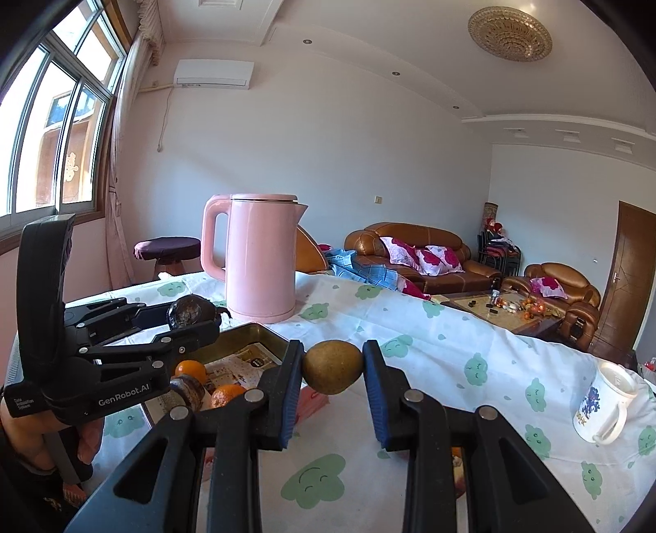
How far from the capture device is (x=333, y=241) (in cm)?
283.9

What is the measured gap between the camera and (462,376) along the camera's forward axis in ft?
1.084

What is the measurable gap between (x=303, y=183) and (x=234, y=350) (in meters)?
2.454

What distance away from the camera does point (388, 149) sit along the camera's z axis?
2777mm

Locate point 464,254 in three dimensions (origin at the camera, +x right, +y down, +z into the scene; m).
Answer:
(1.942, -0.410, 3.296)

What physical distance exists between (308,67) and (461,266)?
3166 mm

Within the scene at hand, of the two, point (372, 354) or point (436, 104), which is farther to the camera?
point (436, 104)

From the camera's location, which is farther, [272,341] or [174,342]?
[272,341]

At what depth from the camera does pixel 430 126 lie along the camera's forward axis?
2913mm

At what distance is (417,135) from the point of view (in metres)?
2.881

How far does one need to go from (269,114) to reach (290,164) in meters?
0.604

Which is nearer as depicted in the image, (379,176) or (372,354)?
(372,354)

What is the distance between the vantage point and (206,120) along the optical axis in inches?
73.62

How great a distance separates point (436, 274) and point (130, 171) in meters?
3.343

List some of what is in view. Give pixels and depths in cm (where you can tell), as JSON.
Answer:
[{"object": "tray", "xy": [245, 334], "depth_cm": 34.4}, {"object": "big window", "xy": [53, 122]}, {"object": "firm brown fruit", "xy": [333, 367], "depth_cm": 10.3}, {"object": "low coffee table", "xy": [504, 311], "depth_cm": 153.7}]

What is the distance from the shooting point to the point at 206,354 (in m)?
0.299

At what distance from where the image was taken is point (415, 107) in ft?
8.953

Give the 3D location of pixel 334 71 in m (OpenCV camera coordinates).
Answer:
(0.043, -2.454, 2.174)
